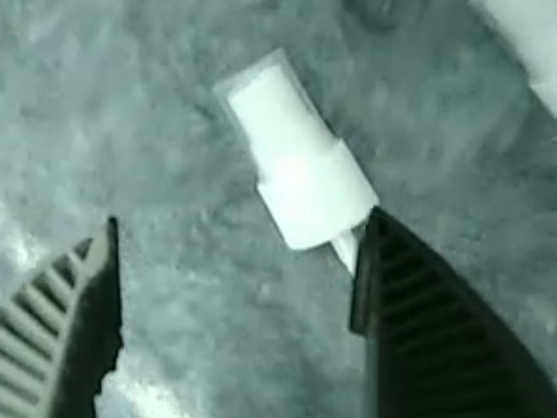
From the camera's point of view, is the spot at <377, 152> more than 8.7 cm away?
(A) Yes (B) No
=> A
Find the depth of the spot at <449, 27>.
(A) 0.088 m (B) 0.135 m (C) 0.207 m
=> C
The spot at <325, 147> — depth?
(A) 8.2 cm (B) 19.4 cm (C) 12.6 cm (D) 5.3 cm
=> B
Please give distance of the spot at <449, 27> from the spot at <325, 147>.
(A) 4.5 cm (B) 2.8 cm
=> A
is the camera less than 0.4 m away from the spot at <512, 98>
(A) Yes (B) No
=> A
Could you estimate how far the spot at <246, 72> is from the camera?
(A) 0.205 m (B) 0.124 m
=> A
